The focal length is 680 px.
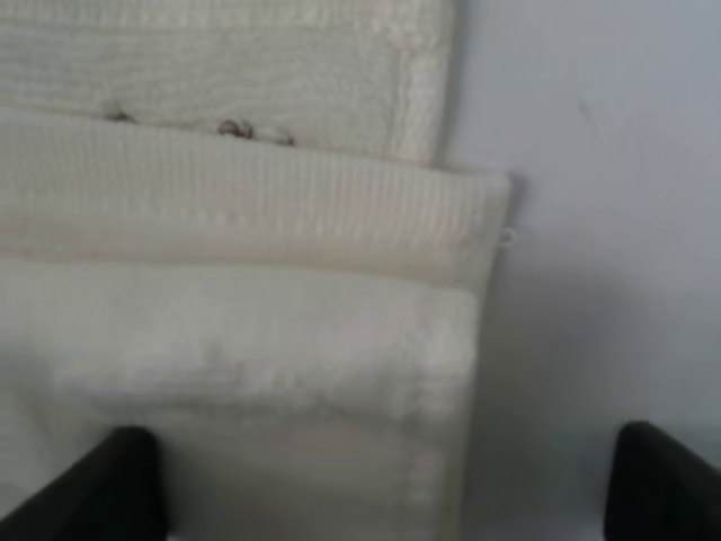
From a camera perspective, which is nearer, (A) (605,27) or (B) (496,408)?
(A) (605,27)

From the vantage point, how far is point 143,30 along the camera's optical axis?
0.319 feet

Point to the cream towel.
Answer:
(224,282)

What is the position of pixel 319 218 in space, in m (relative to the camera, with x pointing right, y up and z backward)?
(-0.007, 0.008, -0.105)

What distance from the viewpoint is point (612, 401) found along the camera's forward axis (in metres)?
0.12

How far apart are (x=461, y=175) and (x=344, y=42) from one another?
0.03 metres

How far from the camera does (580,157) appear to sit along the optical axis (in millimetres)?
100

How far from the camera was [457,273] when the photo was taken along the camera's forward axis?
0.11 m

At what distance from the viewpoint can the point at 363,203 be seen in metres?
0.10

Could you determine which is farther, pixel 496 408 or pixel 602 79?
pixel 496 408

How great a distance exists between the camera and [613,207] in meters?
0.10

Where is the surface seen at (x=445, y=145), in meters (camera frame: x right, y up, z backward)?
(0.012, 0.019, -0.101)

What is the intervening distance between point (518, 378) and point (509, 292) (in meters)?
0.02

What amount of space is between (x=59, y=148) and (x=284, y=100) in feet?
0.12

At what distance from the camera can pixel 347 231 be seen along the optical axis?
10.6 centimetres

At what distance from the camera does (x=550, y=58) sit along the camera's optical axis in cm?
9.5
